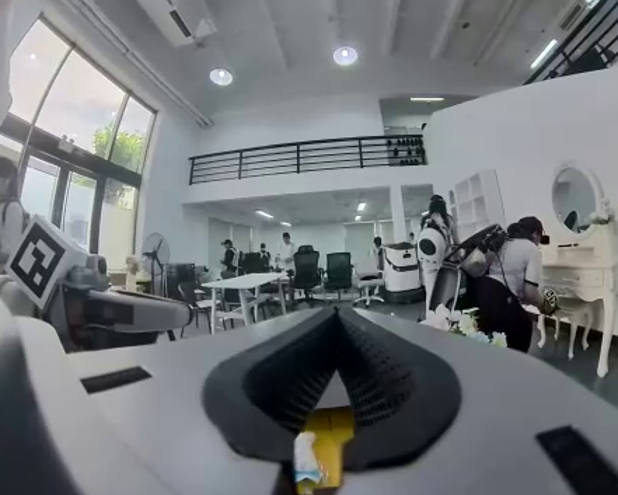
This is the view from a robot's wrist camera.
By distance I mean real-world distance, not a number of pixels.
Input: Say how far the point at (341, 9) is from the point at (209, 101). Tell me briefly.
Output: About 424 centimetres.
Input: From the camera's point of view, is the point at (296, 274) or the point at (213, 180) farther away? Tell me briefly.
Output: Farther: the point at (213, 180)
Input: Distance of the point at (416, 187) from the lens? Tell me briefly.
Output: Depth: 394 centimetres.
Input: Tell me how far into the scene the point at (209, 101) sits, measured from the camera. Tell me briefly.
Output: Depth: 496 centimetres.
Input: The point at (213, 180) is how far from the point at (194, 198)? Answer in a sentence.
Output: It's about 67 centimetres.
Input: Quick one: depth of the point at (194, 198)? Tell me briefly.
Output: About 499 centimetres.
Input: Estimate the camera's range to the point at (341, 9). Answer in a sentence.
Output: I'd estimate 272 centimetres.
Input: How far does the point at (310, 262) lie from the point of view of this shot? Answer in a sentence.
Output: It's 402 centimetres away.
